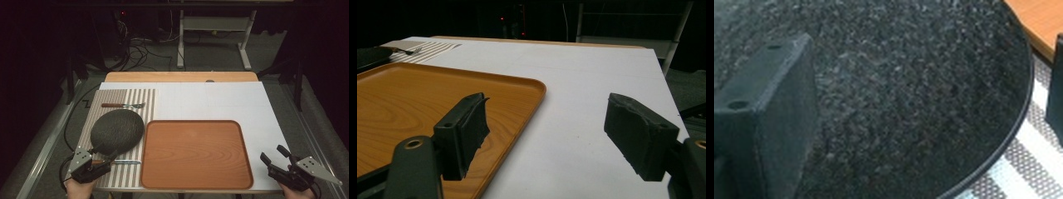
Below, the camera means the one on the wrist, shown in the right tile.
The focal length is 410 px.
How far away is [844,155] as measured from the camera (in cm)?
16.8

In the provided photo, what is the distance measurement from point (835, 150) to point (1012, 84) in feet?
0.271

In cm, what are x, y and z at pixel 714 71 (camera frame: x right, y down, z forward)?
(-8.4, -1.4, 20.6)

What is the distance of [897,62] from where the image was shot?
20.9cm

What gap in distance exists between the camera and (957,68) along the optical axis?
19.8 cm

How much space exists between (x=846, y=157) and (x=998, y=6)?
116 mm

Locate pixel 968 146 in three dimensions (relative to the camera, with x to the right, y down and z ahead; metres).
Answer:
(0.032, 0.019, 0.164)

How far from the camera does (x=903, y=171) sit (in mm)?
160

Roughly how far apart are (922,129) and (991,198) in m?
0.039

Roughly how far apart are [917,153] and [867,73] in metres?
0.056

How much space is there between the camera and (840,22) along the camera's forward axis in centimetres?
23.1

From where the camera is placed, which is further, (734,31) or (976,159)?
(734,31)

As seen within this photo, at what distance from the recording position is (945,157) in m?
0.162

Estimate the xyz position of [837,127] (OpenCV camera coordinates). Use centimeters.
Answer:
(-2.2, 1.2, 17.9)

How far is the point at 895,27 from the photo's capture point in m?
0.224

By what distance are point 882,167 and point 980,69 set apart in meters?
0.068

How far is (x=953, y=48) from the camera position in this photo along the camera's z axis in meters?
0.206

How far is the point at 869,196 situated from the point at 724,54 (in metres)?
0.114

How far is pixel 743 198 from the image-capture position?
78mm
